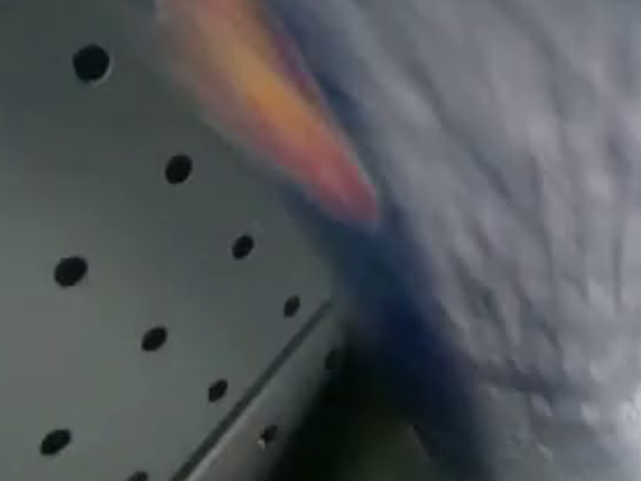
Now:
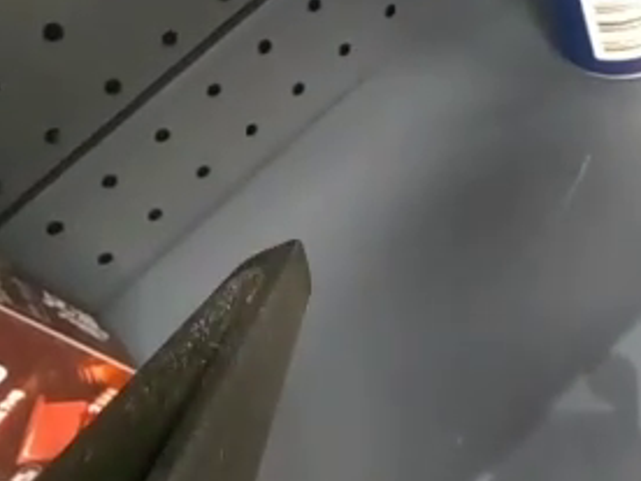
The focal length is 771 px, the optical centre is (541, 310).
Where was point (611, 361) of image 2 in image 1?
out of view
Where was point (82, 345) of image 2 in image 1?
out of view
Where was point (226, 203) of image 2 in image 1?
out of view
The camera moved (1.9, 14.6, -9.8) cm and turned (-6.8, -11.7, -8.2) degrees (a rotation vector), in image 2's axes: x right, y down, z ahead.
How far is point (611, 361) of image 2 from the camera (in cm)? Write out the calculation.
Match in image 1: out of view, so can't triangulate
Depth by eye ~ 24.0 cm
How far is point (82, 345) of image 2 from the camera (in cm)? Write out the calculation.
Match in image 1: out of view, so can't triangulate
Depth by eye ~ 25.2 cm
